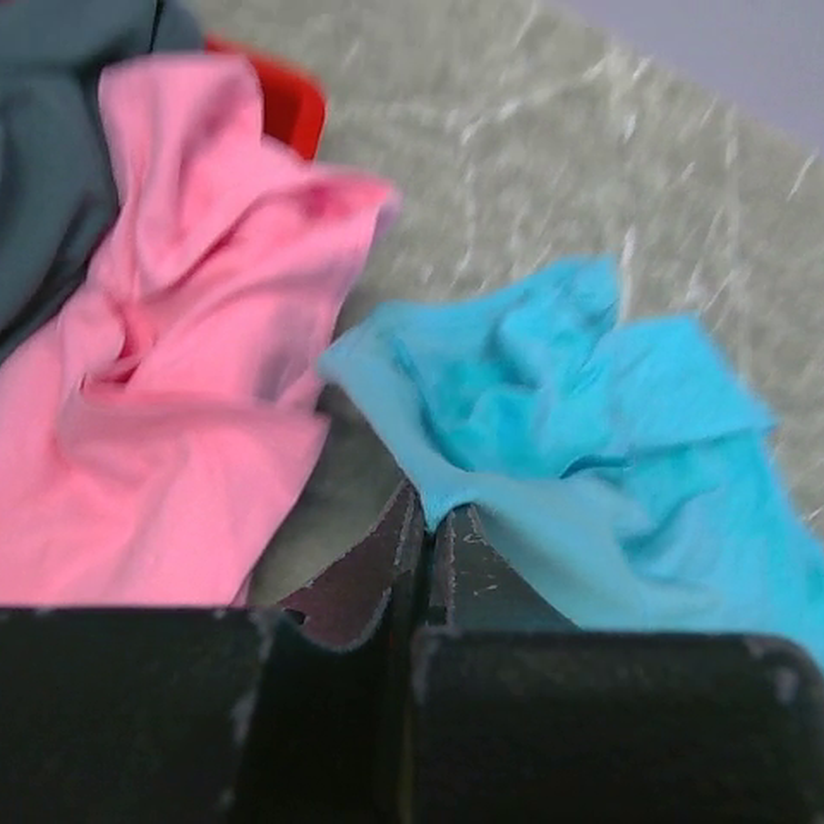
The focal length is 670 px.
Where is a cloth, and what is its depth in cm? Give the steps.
Position in the image: (131, 467)
Edges: (51, 321), (325, 428)
Size in pixels = √((325 - 51)² + (428 - 321)²) = 294 px
True size ≈ 13.9 cm
Distance = focal length · true size / size in pixels = 670 · 13.9 / 294 = 31.7 cm
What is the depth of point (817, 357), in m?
0.542
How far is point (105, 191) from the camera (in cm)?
30.1
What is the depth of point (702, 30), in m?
0.528
